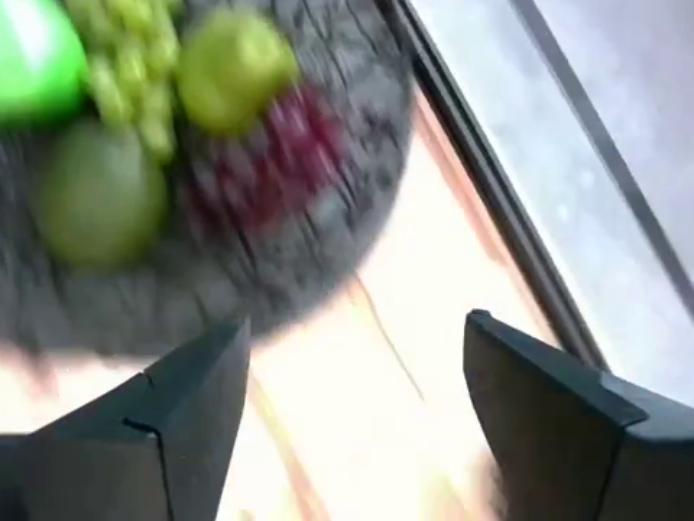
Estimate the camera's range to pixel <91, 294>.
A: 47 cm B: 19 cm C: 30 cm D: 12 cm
C
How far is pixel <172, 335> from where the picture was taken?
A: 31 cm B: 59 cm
A
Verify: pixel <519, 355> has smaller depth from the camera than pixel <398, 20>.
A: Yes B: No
A
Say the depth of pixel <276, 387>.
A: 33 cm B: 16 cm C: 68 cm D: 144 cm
A
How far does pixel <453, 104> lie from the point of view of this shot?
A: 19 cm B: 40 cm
B
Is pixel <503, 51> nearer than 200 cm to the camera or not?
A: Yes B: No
A
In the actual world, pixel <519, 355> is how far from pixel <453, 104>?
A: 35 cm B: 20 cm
A
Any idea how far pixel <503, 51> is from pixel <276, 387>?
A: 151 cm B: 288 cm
A
